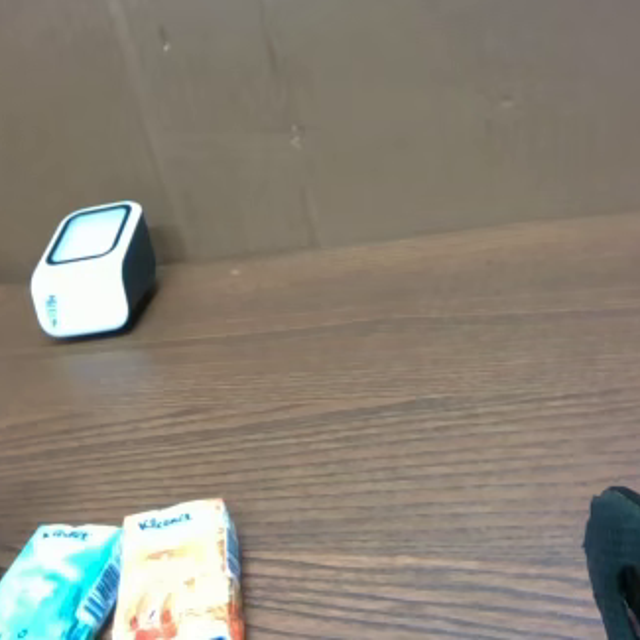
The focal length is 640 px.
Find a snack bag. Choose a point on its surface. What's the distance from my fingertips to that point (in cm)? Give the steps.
Where the fingertips would meet: at (282, 517), depth ≈ 9.5 cm
Snack bag: at (182, 558), depth ≈ 29.3 cm
Ahead = object depth − fingertip depth = 29.3 − 9.5 = 19.8 cm
Right of the fingertips ≈ -4.6 cm
Down from the fingertips ≈ 9.2 cm
Straight-line distance = √(ahead² + right² + down²) = √(19.8² + (-4.6)² + 9.2²) = 22.3 cm
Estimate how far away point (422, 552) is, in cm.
29.9
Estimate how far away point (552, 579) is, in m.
0.27
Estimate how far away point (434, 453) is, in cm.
35.5
